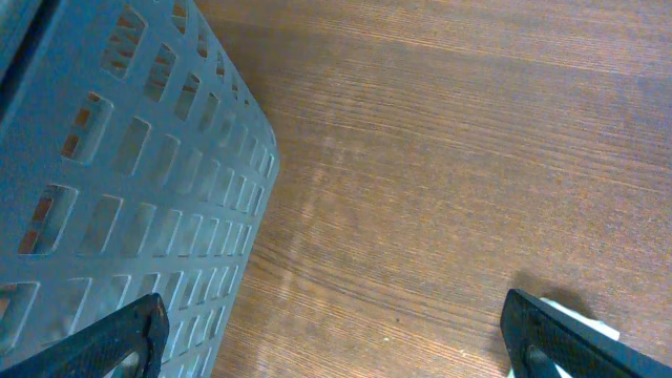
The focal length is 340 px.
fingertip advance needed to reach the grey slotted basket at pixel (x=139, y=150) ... 0.08 m.
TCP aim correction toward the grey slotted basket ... 0.09 m left and 0.02 m up.
